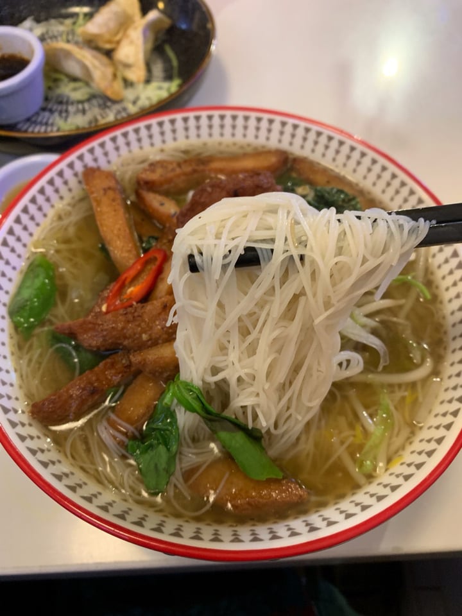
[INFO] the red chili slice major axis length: 3.7 cm
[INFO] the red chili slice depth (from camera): 28.3 cm
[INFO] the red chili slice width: 1.4 cm
